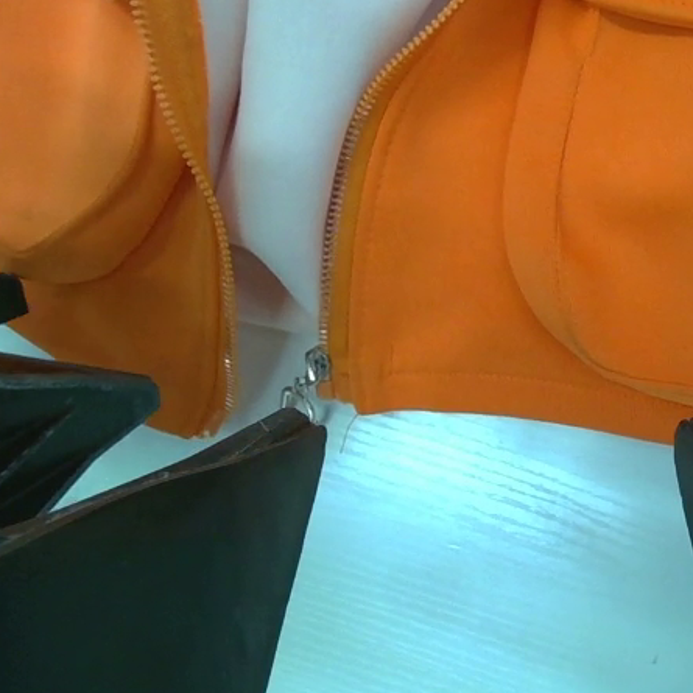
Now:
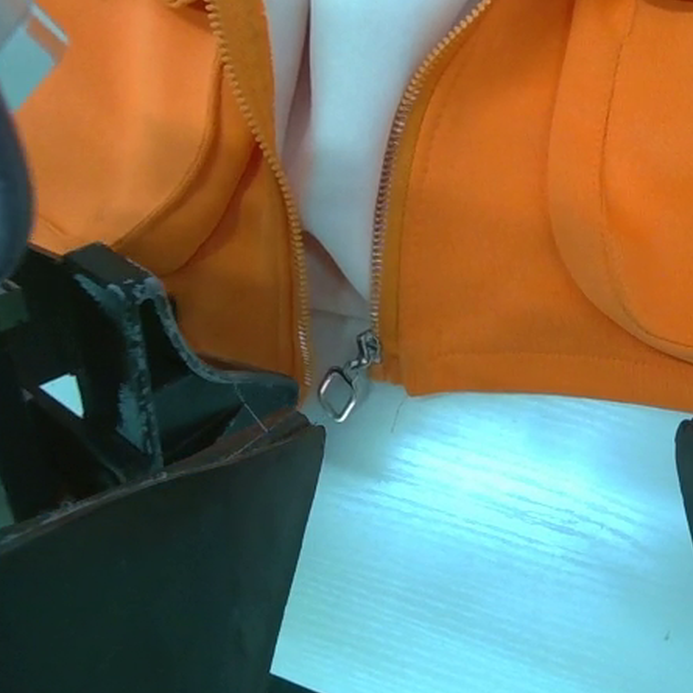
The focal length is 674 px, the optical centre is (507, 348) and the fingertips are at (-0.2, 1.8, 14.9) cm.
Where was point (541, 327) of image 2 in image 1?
[495, 349]
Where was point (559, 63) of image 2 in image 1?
[519, 81]
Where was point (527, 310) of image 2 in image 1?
[481, 333]
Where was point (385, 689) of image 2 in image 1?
[359, 682]
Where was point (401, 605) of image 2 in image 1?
[373, 603]
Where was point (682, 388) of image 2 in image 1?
[635, 417]
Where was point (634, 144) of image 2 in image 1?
[592, 169]
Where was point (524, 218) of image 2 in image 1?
[478, 240]
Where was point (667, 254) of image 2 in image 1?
[623, 283]
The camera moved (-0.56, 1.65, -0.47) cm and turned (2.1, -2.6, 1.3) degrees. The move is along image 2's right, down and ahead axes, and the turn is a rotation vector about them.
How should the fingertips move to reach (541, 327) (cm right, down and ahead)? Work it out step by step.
Match in image 1: (495, 349)
Lens distortion: small
With the camera's turn undone = (495, 349) rotated by (-2.1, 2.6, -1.3) degrees = (526, 374)
Parallax in y = 374 - 327 = 47 px
Pixels from centre = 374 - 348 = 26 px
Depth = (focal length * move down - pixels from centre * move ahead) / parallax = (674 * 1.65 - 26 * (-0.47)) / 47 = (1112.1 - (-12.22)) / 47 = 1124.32 / 47 = 23.9 cm
Right of the camera = (x - centre x) * depth / focal length = (541 - 507) * 23.9 / 674 = 1.2 cm
Down from the camera = (y - centre y) * depth / focal length = (327 - 348) * 23.9 / 674 = -0.7 cm
From the fingertips = (right, down, depth) - fingertips = (1.2, -0.7, 23.9) - (-0.2, 1.8, 14.9) = (1.4, -2.5, 9.0) cm
Between the fingers? no
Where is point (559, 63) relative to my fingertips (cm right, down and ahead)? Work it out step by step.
Match in image 1: (519, 81)
Lens distortion: small
With the camera's turn undone = (519, 81) rotated by (-2.1, 2.6, -1.3) degrees = (544, 108)
Parallax in y = 108 - 63 = 45 px
Pixels from centre = 108 - 348 = -240 px
Depth = (focal length * move down - pixels from centre * move ahead) / parallax = (674 * 1.65 - (-240) * (-0.47)) / 45 = (1112.1 - 112.8) / 45 = 999.3 / 45 = 22.2 cm
Right of the camera = (x - centre x) * depth / focal length = (559 - 507) * 22.2 / 674 = 1.7 cm
Down from the camera = (y - centre y) * depth / focal length = (63 - 348) * 22.2 / 674 = -9.4 cm
From the fingertips = (right, down, depth) - fingertips = (1.7, -9.4, 22.2) - (-0.2, 1.8, 14.9) = (1.9, -11.2, 7.3) cm
Between the fingers? no
